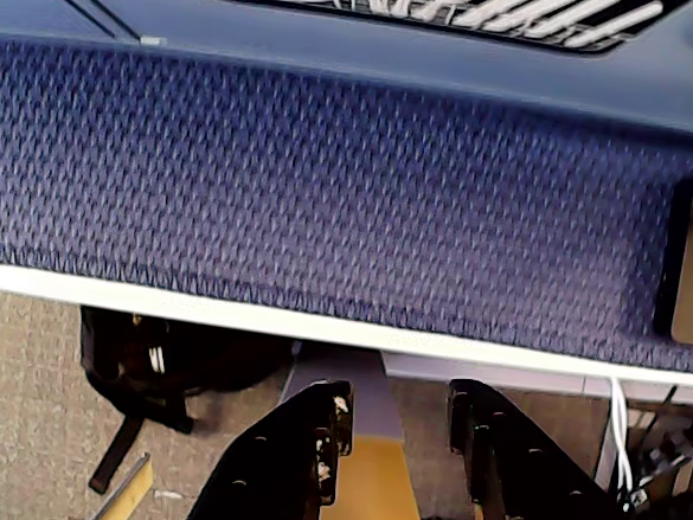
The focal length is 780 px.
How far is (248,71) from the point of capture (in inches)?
13.06

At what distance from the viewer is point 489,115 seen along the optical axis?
1.093 feet

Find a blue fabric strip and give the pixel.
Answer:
(328, 181)

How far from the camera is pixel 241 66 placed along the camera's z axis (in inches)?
13.05

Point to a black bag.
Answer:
(149,358)

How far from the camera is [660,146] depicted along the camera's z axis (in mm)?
334
